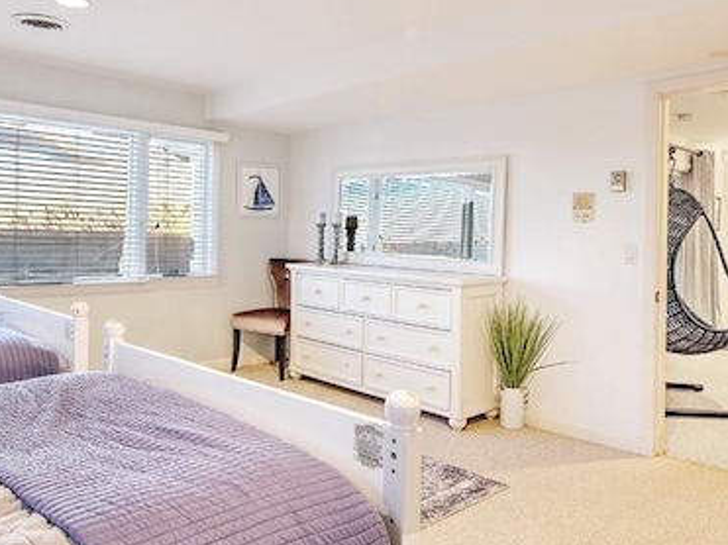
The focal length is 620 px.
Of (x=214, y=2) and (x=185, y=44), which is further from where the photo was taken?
(x=185, y=44)

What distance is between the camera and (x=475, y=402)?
3.88 meters

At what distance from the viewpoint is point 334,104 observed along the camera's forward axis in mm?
4174

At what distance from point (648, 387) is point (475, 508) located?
4.32 ft

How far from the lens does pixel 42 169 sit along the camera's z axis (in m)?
3.93

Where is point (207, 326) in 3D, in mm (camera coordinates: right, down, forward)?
(-1248, 418, 4881)

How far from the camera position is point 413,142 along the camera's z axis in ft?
14.8

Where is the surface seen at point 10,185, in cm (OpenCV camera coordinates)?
(-224, -56, 380)

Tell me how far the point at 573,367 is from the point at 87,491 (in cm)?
311

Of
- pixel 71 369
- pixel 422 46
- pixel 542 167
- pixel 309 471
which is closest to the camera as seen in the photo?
pixel 309 471

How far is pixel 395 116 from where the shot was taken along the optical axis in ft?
15.1

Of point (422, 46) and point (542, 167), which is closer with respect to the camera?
point (422, 46)

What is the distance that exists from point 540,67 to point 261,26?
1.47 metres

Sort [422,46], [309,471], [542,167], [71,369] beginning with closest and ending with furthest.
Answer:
[309,471], [71,369], [422,46], [542,167]

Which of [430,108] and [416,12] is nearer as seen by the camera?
[416,12]

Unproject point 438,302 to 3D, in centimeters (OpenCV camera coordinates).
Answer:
(45, 18, 385)

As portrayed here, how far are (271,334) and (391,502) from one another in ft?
11.8

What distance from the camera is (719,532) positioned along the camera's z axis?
8.52 feet

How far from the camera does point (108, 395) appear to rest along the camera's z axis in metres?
1.83

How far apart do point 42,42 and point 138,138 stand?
3.45 feet

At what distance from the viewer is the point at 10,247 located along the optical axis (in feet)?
12.5

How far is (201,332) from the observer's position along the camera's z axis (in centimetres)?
485

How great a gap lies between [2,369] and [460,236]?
285 cm
